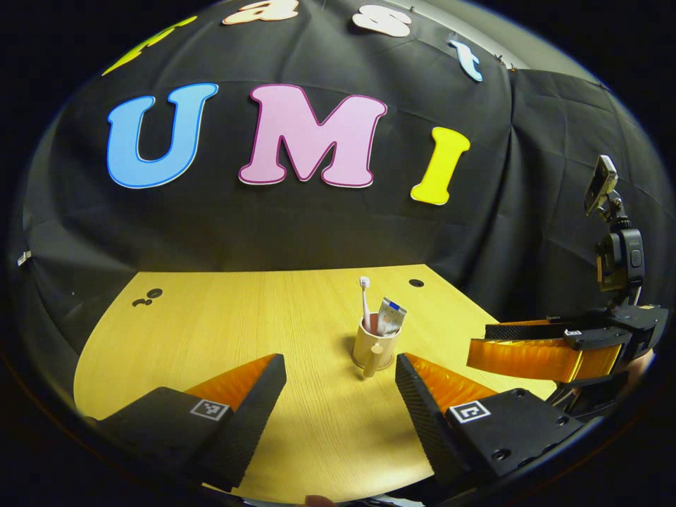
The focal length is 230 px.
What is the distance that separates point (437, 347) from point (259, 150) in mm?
678

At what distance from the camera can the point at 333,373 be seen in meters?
0.367

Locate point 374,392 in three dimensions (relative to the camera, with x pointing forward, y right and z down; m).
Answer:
(0.329, 0.065, 0.283)

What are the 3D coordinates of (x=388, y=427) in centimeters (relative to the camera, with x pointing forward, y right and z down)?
(25.5, 8.0, 32.0)

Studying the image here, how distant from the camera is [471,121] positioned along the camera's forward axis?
572mm

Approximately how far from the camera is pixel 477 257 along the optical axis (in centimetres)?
85.0

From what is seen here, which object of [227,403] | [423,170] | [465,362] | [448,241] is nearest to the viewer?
[227,403]

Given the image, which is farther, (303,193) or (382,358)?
(303,193)

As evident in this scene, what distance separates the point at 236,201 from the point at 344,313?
0.428m

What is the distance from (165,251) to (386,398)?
0.707 metres

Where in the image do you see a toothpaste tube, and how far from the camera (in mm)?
(391, 317), 351 mm

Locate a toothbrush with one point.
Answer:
[364, 286]

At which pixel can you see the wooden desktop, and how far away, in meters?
[210,332], 0.418 meters

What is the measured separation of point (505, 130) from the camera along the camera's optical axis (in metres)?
0.616

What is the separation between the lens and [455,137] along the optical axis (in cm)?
59.3

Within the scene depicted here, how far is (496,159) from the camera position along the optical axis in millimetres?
680

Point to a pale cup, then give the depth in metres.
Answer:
[377,346], 0.338 metres

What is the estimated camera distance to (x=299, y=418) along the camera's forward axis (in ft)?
0.866

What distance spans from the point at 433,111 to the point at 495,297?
916 millimetres

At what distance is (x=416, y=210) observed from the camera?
2.319ft

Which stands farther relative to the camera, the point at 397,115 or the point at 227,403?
the point at 397,115
